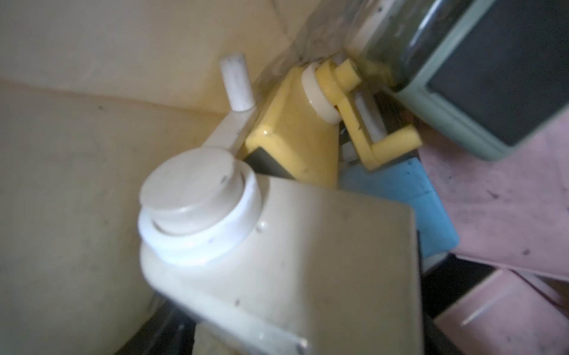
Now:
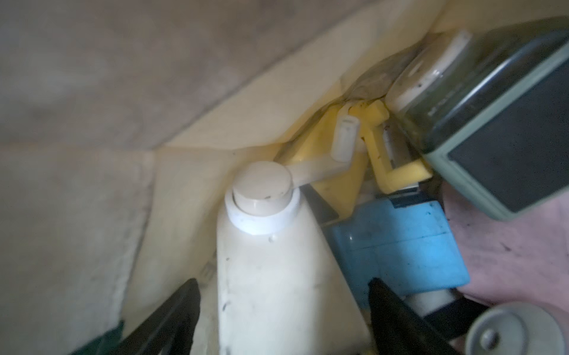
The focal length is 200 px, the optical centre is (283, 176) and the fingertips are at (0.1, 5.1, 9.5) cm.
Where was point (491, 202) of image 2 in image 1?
[484, 139]
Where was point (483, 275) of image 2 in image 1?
[472, 230]
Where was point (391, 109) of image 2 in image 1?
[351, 54]
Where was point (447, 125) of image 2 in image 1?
[422, 43]
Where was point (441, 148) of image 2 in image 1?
[417, 77]
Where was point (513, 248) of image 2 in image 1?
[501, 194]
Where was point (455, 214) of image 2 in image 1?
[434, 168]
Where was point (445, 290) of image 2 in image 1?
[435, 255]
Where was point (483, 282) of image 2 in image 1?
[473, 238]
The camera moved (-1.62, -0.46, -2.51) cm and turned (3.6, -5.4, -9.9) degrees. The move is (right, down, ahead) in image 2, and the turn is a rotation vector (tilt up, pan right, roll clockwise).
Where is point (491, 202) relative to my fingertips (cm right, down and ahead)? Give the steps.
Same point in image 1: (484, 139)
Lens distortion: small
Corrected for the turn = (484, 139) rotated by (-3.6, 5.4, 9.9) degrees = (528, 189)
Shift in x = 528 - 491 = 37 px
Pixels from centre = 528 - 283 = 245 px
Depth = (focal length * move right - pixels from centre * move ahead) / shift = (200 * (-1.62) - 245 * (-2.51)) / 37 = (-324 - (-614.95)) / 37 = 290.95 / 37 = 7.9 cm
Right of the camera = (x - centre x) * depth / focal length = (491 - 283) * 7.9 / 200 = 8.2 cm
Down from the camera = (y - centre y) * depth / focal length = (202 - 176) * 7.9 / 200 = 1.0 cm
From the fingertips = (right, down, depth) - fingertips = (8.2, 1.0, 7.9) - (0.1, 5.1, 9.5) = (8.1, -4.1, -1.6) cm
Would the fingertips close on that exact spot? no
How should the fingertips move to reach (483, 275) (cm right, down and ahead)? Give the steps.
Same point in image 1: (472, 230)
Lens distortion: small
Corrected for the turn = (472, 230) rotated by (-3.6, 5.4, 9.9) degrees = (502, 288)
Shift in x = 502 - 483 = 19 px
Pixels from centre = 502 - 283 = 219 px
Depth = (focal length * move right - pixels from centre * move ahead) / shift = (200 * (-1.62) - 219 * (-2.51)) / 19 = (-324 - (-549.69)) / 19 = 225.69 / 19 = 11.9 cm
Right of the camera: about 12.0 cm
Down from the camera: about 5.5 cm
From the fingertips = (right, down, depth) - fingertips = (12.0, 5.5, 11.9) - (0.1, 5.1, 9.5) = (11.9, 0.4, 2.4) cm
Would the fingertips close on that exact spot? no
